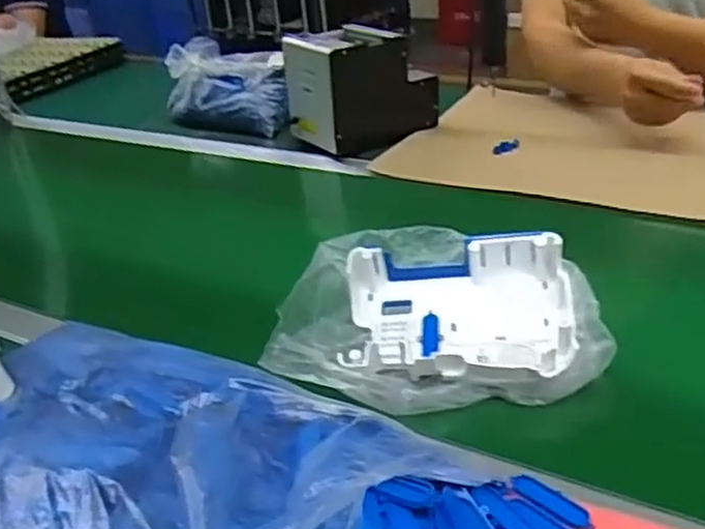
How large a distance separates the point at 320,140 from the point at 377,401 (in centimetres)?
55.0

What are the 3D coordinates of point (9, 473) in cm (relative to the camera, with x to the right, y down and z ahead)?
(-19.9, 12.1, 43.4)

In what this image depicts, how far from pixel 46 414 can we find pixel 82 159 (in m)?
1.044

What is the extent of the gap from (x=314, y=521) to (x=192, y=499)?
0.071 meters

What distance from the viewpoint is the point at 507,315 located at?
64.1 cm

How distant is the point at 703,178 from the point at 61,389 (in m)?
0.805

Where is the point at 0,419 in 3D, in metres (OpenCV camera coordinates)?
(-0.225, 0.099, 0.479)

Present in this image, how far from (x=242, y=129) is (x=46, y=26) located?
1.144 metres

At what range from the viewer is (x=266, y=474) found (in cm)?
47.0

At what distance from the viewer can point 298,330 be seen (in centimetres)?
66.9

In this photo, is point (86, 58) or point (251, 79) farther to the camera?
point (86, 58)

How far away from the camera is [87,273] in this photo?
1596 mm

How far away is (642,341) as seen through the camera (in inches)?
57.14

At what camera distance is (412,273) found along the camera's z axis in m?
0.702

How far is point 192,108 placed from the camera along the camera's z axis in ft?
3.952

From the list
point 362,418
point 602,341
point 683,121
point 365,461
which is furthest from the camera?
point 683,121

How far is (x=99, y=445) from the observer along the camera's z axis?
0.466m

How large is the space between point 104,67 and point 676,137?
1.158 meters

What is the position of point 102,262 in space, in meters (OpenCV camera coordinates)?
(-0.529, -0.004, 1.596)

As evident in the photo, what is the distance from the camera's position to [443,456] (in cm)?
48.0

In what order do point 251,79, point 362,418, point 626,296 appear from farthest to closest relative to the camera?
point 626,296, point 251,79, point 362,418

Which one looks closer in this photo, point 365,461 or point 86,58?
point 365,461

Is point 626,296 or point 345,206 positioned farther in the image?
point 626,296
